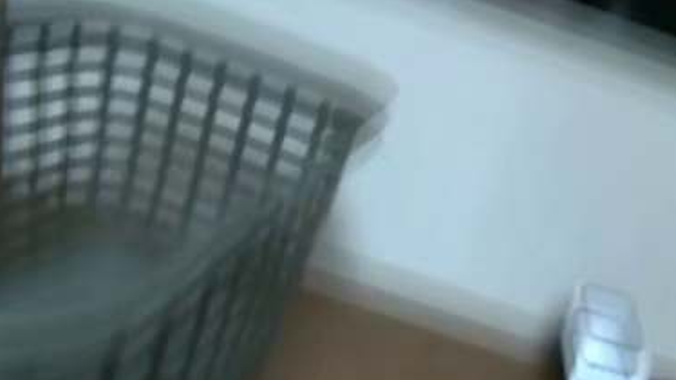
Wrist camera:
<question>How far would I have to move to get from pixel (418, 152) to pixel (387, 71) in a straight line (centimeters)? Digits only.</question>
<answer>10.4</answer>
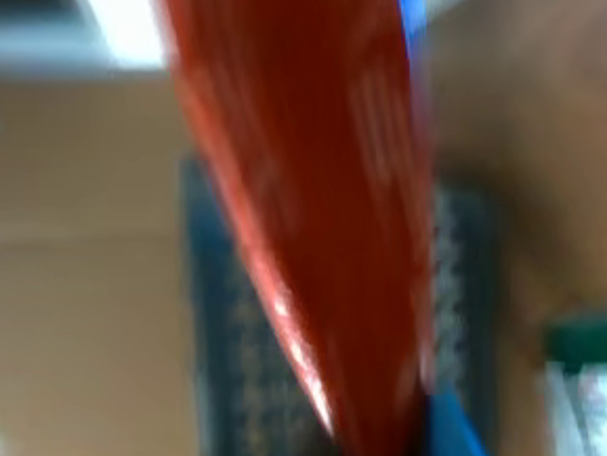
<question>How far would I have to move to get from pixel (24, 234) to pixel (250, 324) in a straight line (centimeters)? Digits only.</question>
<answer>51.8</answer>
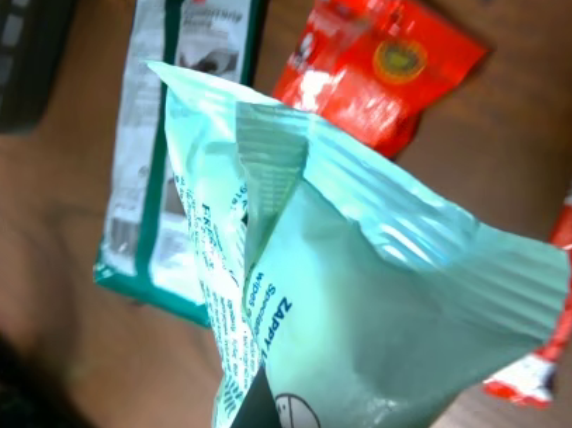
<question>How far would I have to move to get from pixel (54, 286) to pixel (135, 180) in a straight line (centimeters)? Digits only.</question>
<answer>16.3</answer>
